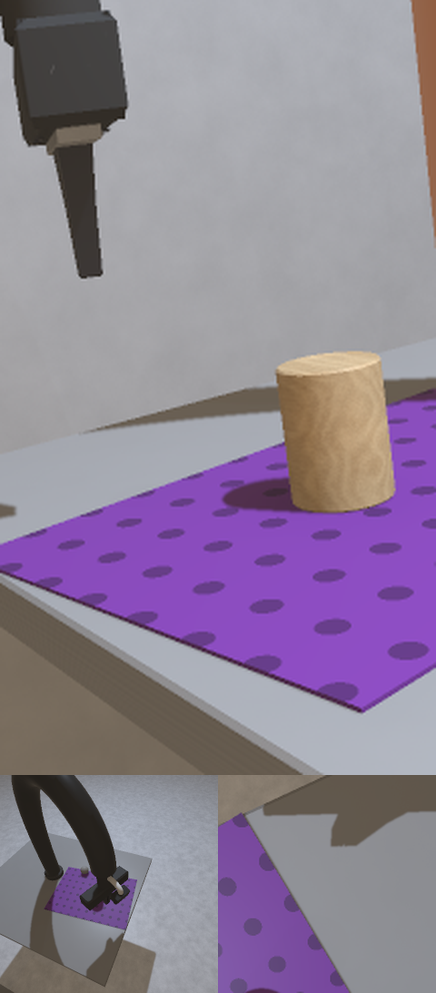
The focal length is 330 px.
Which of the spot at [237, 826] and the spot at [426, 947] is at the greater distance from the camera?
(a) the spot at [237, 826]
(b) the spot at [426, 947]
(b) the spot at [426, 947]
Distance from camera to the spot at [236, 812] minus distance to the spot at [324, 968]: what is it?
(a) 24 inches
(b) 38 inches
(a) 24 inches
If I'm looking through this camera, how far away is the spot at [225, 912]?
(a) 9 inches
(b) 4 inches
(a) 9 inches
